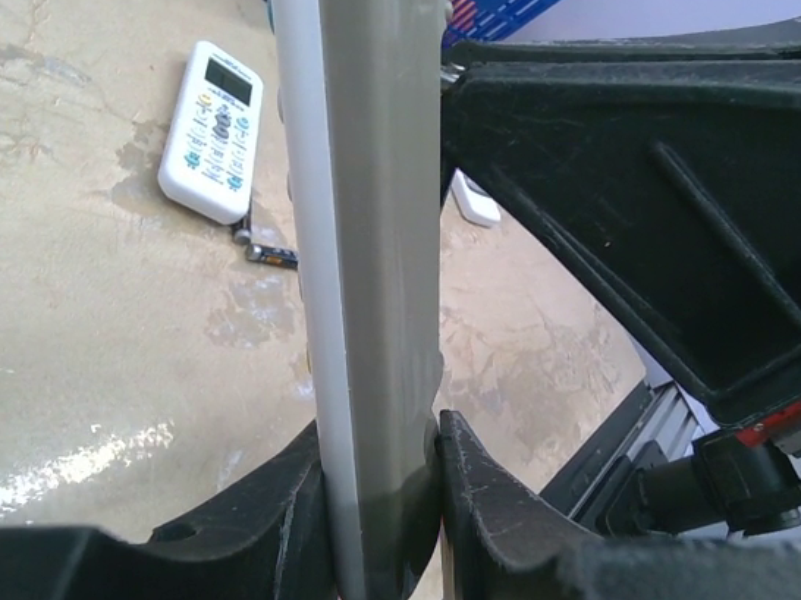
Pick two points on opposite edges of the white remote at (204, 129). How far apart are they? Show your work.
Actual span ≈ 5.1 cm
Edges: (172, 122), (257, 143)
Span in pixels = sqrt((257 - 172)^2 + (143 - 122)^2) = 88 px
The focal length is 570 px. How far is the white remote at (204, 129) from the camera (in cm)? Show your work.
Distance = focal length * actual span / span in pixels = 570 * 5.1 / 88 = 33.0 cm
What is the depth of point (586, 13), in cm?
77.5
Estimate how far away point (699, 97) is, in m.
0.088
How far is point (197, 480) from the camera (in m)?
0.251
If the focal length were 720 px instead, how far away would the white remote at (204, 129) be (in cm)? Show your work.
Distance = focal length * actual span / span in pixels = 720 * 5.1 / 88 = 41.7 cm
